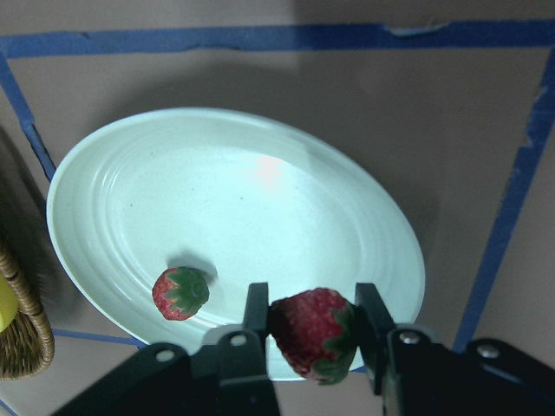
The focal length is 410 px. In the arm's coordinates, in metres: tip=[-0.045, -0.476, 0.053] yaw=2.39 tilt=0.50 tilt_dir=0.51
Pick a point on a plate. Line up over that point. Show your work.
Plate: pixel (236, 195)
Spot straight below the gripper: (313, 305)
Offset right in the image: about -0.046 m
Offset up in the image: about 0.008 m
Image right, in the arm's axes = (cos(yaw), sin(yaw)) = (cos(2.39), sin(2.39)) = (-0.731, 0.683)
Image up, in the arm's axes = (-sin(yaw), cos(yaw)) = (-0.683, -0.731)
Move = offset right * image right + offset up * image up = -0.046 * (-0.731, 0.683) + 0.008 * (-0.683, -0.731) = (0.028, -0.037) m
New position = tip + move = (-0.045, -0.476) + (0.028, -0.037) = (-0.017, -0.513) m
Distance to move = sqrt(0.028^2 + (-0.037)^2) = 0.046 m
Lined up before the move (within 0.02 m)? 0.046 >= 0.02, so no
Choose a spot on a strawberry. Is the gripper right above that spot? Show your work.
Strawberry: pixel (310, 324)
Spot straight below the gripper: (313, 305)
Offset right in the image: about 0.002 m
Offset up in the image: about 0.018 m (as if seen from straight overhead; perspective puts the point's pixel below the landing spot)
Image right, in the arm's axes = (cos(yaw), sin(yaw)) = (cos(2.39), sin(2.39)) = (-0.731, 0.683)
Image up, in the arm's axes = (-sin(yaw), cos(yaw)) = (-0.683, -0.731)
Move = offset right * image right + offset up * image up = 0.002 * (-0.731, 0.683) + 0.018 * (-0.683, -0.731) = (-0.014, -0.012) m
New position = tip + move = (-0.045, -0.476) + (-0.014, -0.012) = (-0.059, -0.488) m
Distance to move = sqrt((-0.014)^2 + (-0.012)^2) = 0.018 m
Lined up (within 0.02 m)? 0.018 < 0.02, so yes
